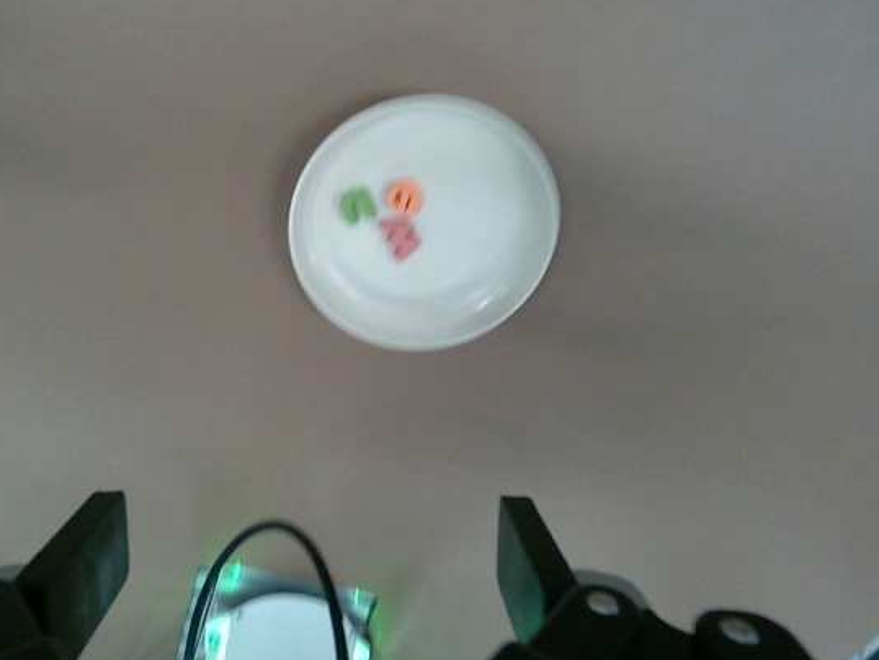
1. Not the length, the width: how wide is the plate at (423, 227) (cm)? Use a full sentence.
In reality, the plate at (423, 227) is 19.8 centimeters wide.
